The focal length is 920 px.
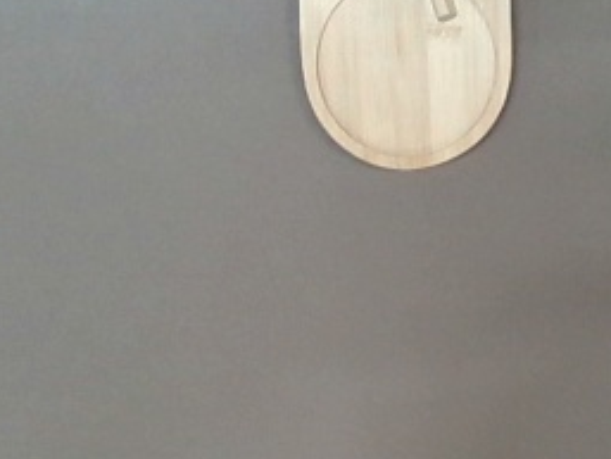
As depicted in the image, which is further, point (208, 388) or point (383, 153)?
point (208, 388)

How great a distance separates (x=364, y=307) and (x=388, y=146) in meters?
0.12

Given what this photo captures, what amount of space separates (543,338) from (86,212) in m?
0.34

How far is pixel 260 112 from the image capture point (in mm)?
639

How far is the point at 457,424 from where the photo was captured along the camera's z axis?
0.67m

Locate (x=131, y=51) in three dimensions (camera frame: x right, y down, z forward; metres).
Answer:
(-0.115, -0.119, 0.642)

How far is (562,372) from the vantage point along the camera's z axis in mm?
650

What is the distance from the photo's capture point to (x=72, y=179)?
66.8 cm

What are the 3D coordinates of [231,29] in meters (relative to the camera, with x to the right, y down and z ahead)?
(-0.047, -0.132, 0.629)

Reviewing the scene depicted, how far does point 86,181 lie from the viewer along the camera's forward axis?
66.6 centimetres

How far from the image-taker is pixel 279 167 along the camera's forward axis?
2.117ft

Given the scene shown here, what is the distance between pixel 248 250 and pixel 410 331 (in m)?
0.13

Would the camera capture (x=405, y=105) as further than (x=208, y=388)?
No

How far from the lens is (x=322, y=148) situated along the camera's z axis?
2.096ft

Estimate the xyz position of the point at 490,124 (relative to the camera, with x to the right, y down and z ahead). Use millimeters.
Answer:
(124, -69, 610)

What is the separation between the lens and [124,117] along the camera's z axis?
652 mm

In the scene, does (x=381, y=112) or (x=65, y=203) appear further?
(x=65, y=203)

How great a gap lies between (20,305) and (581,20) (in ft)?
1.46

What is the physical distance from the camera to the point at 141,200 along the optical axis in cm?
66.4

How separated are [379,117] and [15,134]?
0.832 ft
